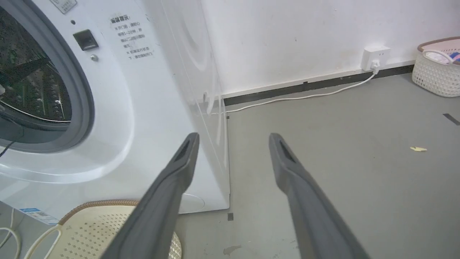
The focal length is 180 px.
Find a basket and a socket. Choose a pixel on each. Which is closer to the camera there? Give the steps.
Basket: at (87, 228), depth: about 44.2 cm
Socket: at (376, 53), depth: about 71.5 cm
Compare the depths: 44.2 < 71.5
Closer to the camera: basket
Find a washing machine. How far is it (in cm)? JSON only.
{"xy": [110, 90], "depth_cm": 25.6}
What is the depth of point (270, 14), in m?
0.636
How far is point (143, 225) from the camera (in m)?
0.058
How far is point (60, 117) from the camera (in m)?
0.406
